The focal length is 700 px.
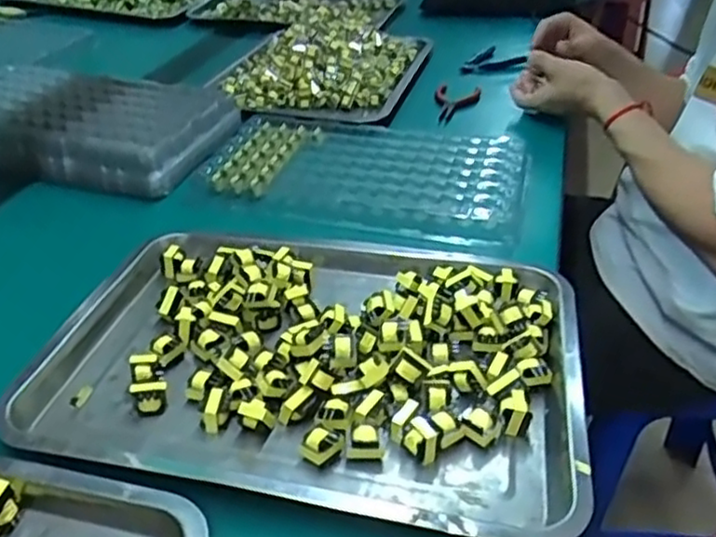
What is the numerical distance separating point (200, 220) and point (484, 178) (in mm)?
301

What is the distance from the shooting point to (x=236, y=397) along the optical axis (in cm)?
49.0

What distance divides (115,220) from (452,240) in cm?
37.6

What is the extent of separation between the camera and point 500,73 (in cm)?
106.8

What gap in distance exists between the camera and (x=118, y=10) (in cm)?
132.8

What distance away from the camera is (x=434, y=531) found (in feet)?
1.308

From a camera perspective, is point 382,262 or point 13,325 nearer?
point 382,262

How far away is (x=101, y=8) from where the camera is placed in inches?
52.69

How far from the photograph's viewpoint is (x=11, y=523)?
16.32 inches

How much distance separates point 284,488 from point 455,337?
7.85 inches

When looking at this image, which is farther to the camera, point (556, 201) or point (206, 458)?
point (556, 201)

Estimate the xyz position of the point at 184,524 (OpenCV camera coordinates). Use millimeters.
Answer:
(-99, 146, 398)

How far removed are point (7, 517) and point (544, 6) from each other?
120.8 cm

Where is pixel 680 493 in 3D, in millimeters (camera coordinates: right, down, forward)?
(604, 422, 1345)

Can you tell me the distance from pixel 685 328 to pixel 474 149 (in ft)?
1.110

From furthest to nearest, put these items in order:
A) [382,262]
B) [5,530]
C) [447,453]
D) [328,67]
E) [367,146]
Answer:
1. [328,67]
2. [367,146]
3. [382,262]
4. [447,453]
5. [5,530]

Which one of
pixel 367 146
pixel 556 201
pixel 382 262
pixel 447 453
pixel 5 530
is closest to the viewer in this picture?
pixel 5 530

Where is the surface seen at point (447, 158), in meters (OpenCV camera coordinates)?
(0.101, -0.124, 0.798)

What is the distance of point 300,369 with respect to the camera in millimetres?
510

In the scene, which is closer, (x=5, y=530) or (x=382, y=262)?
(x=5, y=530)

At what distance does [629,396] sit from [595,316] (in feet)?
0.396

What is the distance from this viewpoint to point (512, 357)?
51.5 cm

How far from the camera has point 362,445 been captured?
45.4 centimetres
